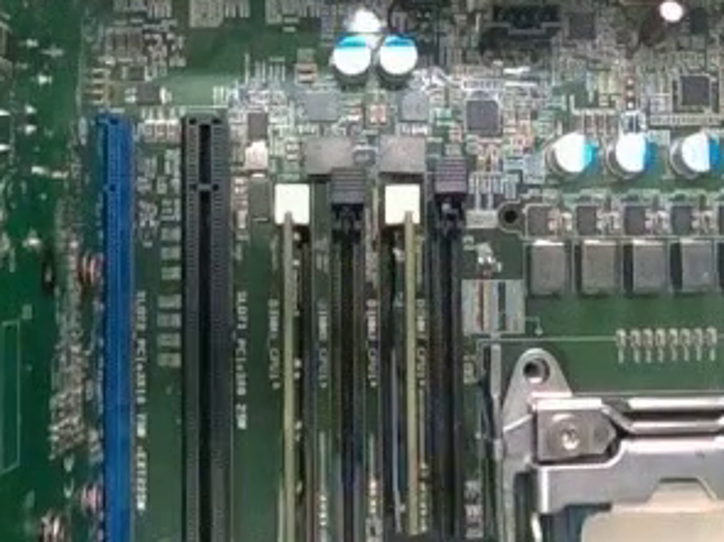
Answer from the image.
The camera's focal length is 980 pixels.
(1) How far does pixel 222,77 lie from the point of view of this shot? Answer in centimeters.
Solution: About 20.4 centimeters.
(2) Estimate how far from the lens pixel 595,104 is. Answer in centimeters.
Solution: About 20.5 centimeters.
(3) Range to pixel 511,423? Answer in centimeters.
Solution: About 20.3 centimeters.
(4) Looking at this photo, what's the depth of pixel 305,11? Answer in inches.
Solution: About 8.0 inches.
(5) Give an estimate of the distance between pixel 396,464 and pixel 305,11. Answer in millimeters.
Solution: About 97 millimeters.
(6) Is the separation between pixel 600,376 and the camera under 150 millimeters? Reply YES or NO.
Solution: NO.
